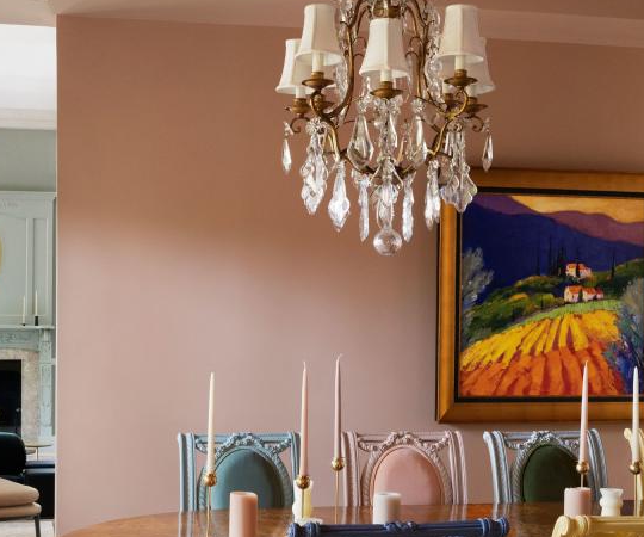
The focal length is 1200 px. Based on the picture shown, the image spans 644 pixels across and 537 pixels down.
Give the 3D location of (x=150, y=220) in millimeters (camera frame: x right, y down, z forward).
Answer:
(-766, -216, 5369)

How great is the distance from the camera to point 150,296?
5.37 metres

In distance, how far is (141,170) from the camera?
5.36m

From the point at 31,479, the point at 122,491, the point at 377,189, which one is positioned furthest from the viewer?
the point at 31,479

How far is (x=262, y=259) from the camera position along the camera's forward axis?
5488mm

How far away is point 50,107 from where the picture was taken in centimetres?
1063

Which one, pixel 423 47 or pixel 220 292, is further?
pixel 220 292

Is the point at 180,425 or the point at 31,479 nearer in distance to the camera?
the point at 180,425

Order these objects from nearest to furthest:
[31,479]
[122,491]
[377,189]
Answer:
[377,189]
[122,491]
[31,479]

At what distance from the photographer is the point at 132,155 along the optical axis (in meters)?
5.35

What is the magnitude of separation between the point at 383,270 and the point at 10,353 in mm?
6245

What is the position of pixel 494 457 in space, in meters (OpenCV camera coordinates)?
(0.61, 0.66, 4.19)

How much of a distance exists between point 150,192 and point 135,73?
1.75ft

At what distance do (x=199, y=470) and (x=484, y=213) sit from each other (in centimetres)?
210

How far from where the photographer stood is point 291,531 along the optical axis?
7.57 feet

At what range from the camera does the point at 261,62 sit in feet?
18.1

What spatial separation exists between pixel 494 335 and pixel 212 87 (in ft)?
5.71

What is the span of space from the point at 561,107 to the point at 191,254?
75.5 inches

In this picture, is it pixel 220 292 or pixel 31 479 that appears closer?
pixel 220 292

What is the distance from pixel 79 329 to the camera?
17.4 ft

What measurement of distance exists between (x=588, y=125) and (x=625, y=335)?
1.03 meters

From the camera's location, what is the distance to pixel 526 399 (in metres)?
5.68

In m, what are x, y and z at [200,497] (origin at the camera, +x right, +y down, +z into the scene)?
(-0.41, 0.77, 4.02)
